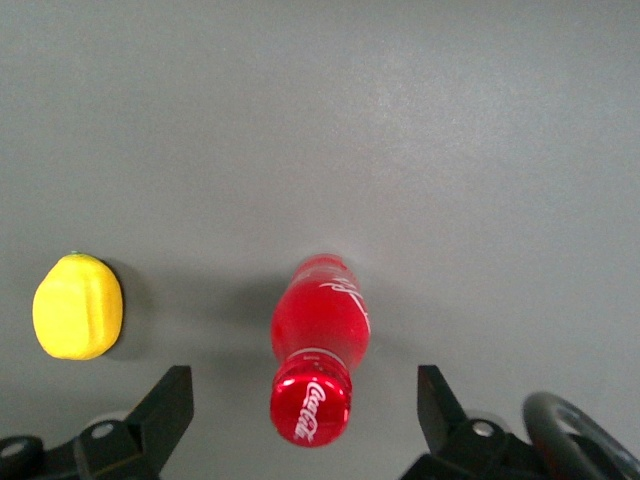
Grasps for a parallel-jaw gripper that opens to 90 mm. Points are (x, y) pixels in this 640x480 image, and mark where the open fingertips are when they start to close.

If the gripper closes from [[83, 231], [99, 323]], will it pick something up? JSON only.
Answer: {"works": false, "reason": "finger_hits_object"}

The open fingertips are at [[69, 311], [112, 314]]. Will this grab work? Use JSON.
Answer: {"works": false, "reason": "too_narrow"}

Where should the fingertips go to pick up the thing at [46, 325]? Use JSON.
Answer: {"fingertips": [[45, 272], [137, 283]]}

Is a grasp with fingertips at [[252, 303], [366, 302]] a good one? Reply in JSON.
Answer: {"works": false, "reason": "slips"}

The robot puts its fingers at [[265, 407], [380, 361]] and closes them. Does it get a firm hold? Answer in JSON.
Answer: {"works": true}

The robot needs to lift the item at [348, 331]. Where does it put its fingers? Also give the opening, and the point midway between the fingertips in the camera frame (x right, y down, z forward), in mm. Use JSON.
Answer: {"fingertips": [[250, 349], [378, 358]], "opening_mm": 49, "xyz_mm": [-4, 44, 148]}

